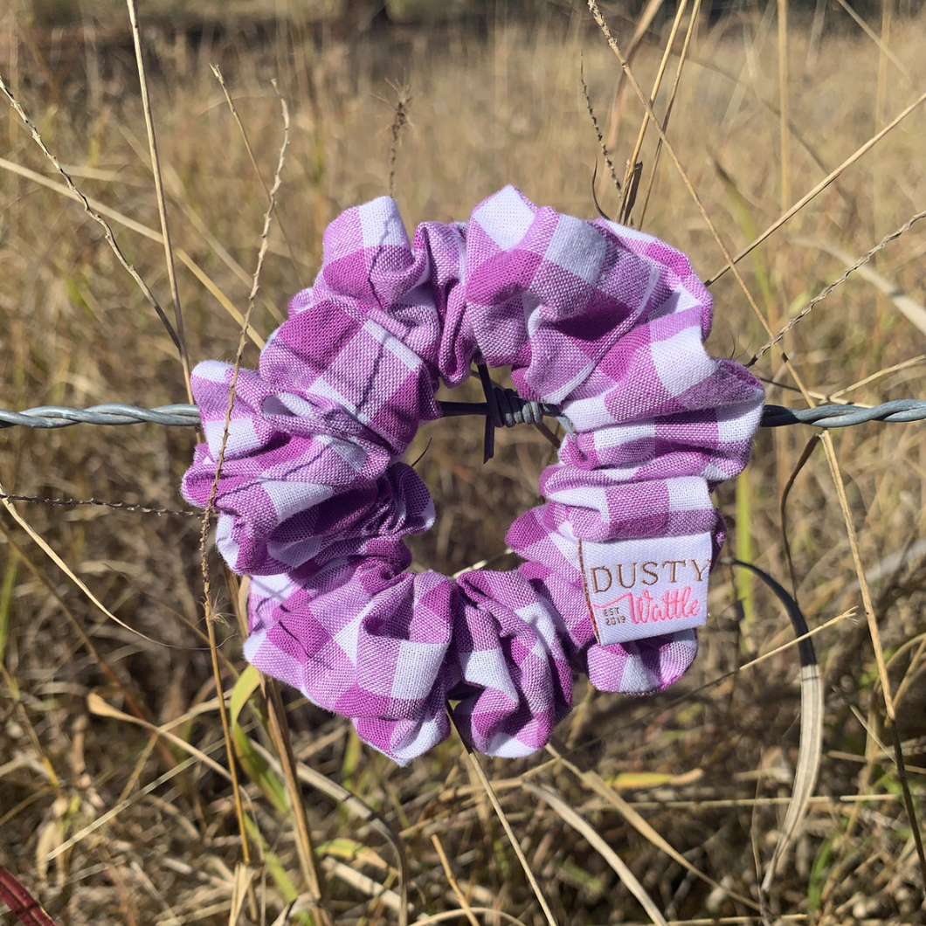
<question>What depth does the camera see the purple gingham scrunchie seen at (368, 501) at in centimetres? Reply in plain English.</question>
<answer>17 centimetres from the camera.</answer>
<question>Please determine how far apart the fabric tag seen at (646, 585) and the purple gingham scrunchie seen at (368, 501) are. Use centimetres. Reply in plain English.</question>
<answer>6 centimetres or so.</answer>
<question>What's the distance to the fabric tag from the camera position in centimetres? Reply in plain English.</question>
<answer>About 17 centimetres.</answer>
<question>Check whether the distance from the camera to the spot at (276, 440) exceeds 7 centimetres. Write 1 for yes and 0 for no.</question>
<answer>1</answer>
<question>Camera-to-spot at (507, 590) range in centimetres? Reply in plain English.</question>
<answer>The depth is 17 centimetres.</answer>
